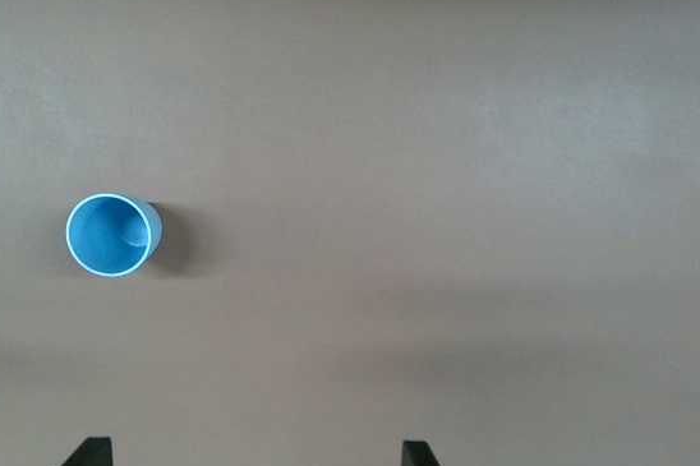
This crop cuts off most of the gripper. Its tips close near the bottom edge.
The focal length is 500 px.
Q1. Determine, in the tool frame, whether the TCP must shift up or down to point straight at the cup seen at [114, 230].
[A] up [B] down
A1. [A] up

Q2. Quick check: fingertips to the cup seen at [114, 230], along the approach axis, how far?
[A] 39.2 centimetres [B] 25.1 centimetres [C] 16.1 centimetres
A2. [A] 39.2 centimetres

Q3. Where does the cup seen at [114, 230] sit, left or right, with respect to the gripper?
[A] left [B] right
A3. [A] left

